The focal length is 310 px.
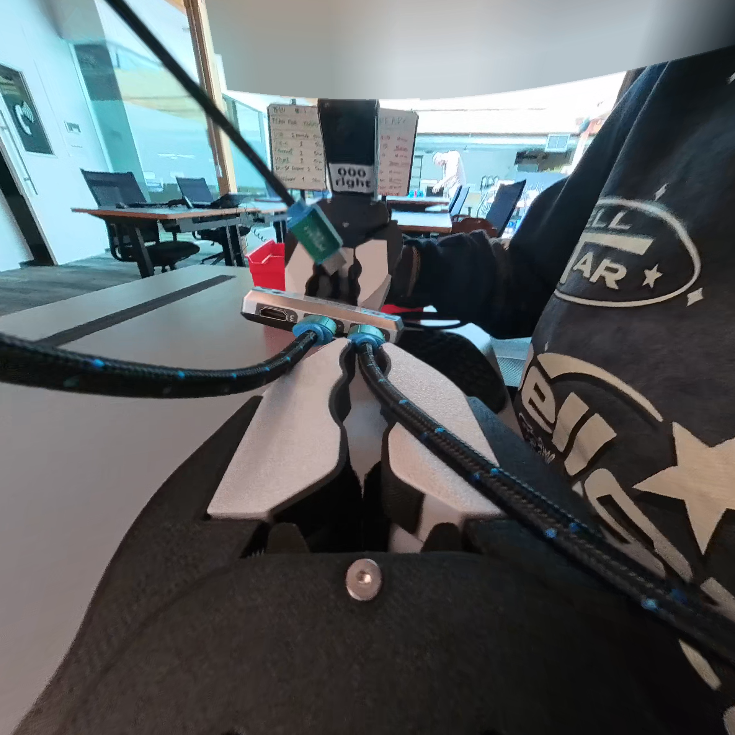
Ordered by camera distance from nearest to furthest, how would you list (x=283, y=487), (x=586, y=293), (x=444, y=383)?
(x=283, y=487) < (x=444, y=383) < (x=586, y=293)

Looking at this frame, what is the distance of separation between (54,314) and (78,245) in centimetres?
506.6

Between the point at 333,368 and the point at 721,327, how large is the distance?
6.78 inches

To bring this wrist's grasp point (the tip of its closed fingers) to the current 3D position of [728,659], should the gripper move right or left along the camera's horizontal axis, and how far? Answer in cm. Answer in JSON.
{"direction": "right", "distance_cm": 5.0}

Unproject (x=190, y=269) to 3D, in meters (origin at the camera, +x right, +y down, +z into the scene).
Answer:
(-0.467, -0.259, 0.815)

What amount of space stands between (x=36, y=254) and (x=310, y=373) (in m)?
5.630

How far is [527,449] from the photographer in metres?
0.077

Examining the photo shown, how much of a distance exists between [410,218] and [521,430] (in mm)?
2053

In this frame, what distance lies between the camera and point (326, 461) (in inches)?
2.91

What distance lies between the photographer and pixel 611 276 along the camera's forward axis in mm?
208

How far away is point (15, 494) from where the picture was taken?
209 millimetres

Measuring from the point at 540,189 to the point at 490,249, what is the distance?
527.0 cm

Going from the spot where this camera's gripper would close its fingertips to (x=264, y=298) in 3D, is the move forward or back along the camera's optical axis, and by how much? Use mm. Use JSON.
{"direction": "forward", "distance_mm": 31}

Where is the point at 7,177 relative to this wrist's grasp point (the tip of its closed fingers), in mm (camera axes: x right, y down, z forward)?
(-3963, -2076, 3248)

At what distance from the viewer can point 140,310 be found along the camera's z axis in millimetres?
532

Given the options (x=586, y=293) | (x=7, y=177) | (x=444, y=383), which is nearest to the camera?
(x=444, y=383)

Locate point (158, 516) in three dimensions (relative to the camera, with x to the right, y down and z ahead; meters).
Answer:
(-0.042, 0.030, 0.062)

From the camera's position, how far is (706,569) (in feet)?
0.382

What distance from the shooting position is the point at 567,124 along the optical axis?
181.13 inches

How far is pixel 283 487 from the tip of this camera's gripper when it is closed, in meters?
0.086

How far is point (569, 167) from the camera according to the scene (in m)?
4.773

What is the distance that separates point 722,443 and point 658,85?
251 millimetres

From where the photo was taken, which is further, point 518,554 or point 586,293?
point 586,293

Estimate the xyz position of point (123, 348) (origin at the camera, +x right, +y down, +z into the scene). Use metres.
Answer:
(-0.320, -0.025, 0.404)

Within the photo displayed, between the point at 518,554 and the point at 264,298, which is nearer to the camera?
the point at 518,554

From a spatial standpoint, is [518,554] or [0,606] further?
[0,606]

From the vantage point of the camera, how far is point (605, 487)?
167 mm
